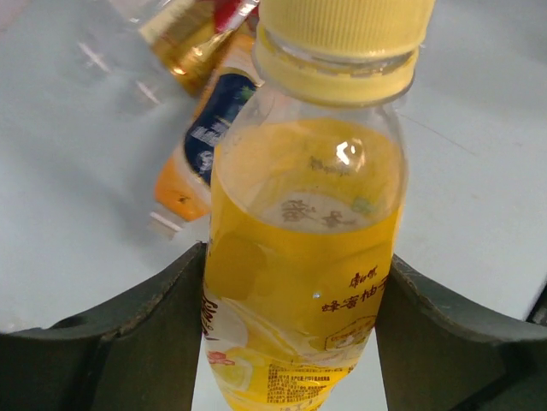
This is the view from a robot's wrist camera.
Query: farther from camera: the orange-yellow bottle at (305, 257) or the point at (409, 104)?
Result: It would be the point at (409, 104).
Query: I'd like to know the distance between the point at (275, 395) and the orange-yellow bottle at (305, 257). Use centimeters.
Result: approx 7.2 centimetres
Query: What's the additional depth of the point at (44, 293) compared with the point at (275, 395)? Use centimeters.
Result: The point at (44, 293) is farther by 25.5 centimetres.
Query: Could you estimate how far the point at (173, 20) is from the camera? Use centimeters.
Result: 37.7 centimetres, roughly.
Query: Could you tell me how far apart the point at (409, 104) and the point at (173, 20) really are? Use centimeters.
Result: Somewhere around 25.2 centimetres.
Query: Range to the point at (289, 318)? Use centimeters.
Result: The point at (289, 318) sits about 10.9 centimetres away.
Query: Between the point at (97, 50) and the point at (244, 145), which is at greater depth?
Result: The more distant is the point at (97, 50).
